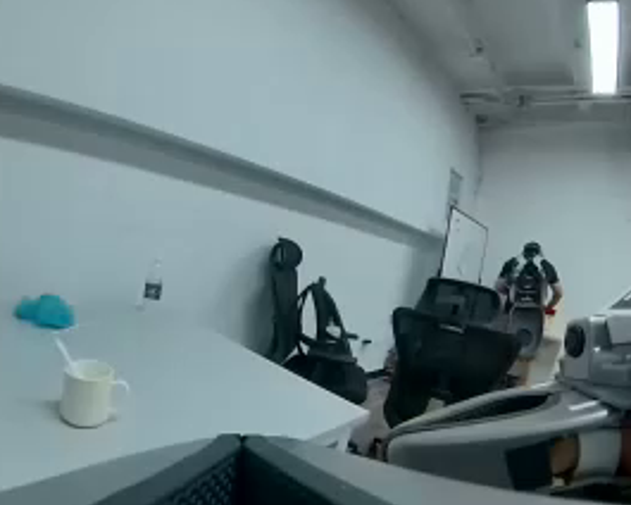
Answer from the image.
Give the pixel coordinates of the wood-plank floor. Not in view.
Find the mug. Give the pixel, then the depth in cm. (x=89, y=389), 46.4cm
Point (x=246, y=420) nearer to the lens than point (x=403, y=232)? Yes.
